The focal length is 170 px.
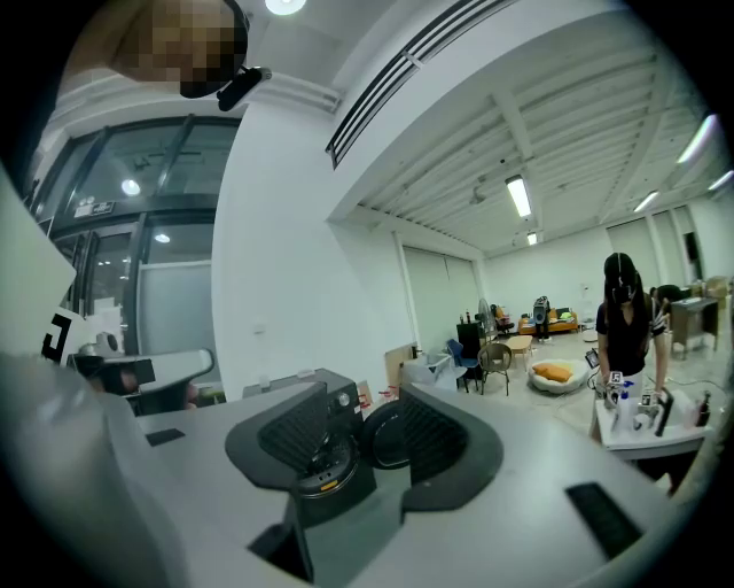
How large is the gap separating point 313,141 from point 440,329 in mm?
3639

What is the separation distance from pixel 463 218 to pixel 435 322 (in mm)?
1875

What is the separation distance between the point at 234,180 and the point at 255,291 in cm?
115.7

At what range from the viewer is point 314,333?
61.03 inches

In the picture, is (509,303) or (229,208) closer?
(229,208)

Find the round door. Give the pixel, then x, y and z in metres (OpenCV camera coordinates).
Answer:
(383, 439), at (0.114, 0.743, 0.765)

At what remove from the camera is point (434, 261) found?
10.710 ft

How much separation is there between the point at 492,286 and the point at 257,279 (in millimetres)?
5851

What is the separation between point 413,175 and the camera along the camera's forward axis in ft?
5.080

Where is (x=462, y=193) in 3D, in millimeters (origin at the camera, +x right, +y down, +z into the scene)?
(1308, -1363, 1871)

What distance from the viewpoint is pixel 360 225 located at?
2095mm

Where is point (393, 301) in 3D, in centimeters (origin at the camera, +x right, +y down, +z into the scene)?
(40.7, 4.1, 219.8)

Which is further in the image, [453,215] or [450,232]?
[450,232]

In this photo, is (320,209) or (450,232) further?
(450,232)

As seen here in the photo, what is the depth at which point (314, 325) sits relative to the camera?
5.130ft

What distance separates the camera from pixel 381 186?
5.579ft

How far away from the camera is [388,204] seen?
81.22 inches

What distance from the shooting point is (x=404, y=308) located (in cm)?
229.6
